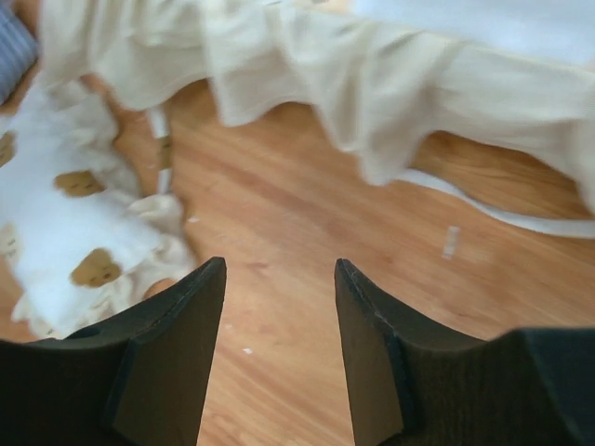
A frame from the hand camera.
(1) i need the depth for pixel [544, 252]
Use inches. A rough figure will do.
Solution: 10 inches
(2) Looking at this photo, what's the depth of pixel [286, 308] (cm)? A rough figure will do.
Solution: 30 centimetres
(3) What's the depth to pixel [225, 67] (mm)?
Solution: 221 millimetres
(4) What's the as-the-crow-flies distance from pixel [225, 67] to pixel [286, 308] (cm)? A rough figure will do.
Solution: 19 centimetres
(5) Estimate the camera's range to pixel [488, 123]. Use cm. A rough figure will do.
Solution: 18 centimetres
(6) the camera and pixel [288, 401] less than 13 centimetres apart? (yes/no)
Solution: No
